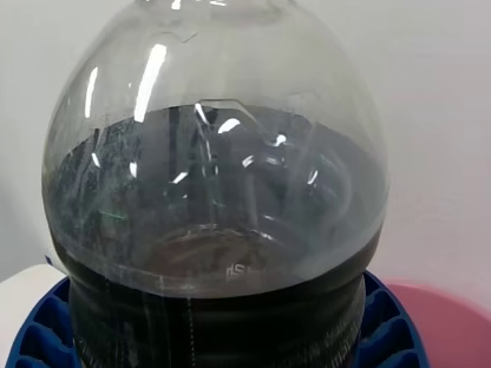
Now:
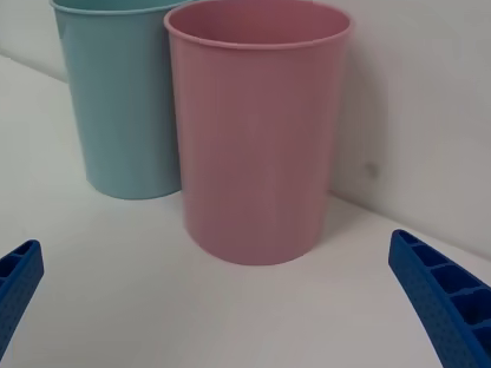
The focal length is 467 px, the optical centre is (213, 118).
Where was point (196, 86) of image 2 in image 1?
out of view
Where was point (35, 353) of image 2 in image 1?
out of view
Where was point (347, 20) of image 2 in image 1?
out of view
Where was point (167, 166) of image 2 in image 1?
out of view
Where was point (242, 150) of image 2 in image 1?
out of view
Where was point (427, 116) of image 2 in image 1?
out of view
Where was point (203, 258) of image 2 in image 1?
out of view
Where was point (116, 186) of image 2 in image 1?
out of view
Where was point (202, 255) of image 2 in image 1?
out of view
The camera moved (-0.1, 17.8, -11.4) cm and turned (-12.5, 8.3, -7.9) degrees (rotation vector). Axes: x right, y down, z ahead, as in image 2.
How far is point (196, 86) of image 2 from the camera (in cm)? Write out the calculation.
Match in image 1: out of view, so can't triangulate
Estimated depth ≈ 37.9 cm
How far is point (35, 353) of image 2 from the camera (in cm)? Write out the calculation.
Match in image 1: out of view, so can't triangulate
Estimated depth ≈ 36.3 cm
